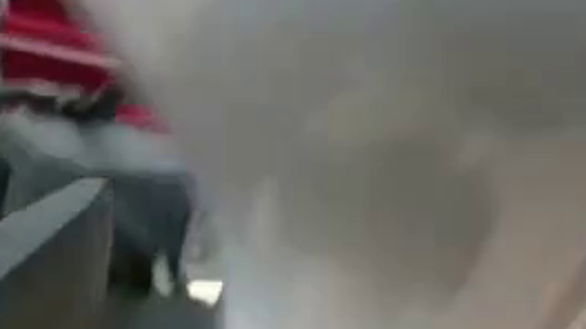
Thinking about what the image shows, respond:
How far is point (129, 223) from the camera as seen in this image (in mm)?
213

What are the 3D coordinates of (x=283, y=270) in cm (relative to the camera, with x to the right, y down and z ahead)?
(-0.1, 1.2, 8.2)

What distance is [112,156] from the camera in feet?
0.719

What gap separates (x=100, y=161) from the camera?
0.707ft

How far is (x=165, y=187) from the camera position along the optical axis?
0.720ft

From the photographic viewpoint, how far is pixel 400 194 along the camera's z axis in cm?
7.1

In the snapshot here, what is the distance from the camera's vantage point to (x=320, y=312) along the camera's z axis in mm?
82

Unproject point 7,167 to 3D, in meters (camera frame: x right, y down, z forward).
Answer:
(-0.089, 0.001, 0.221)

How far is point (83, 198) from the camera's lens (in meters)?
0.096

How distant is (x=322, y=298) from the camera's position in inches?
3.21

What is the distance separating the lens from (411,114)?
6.4 cm
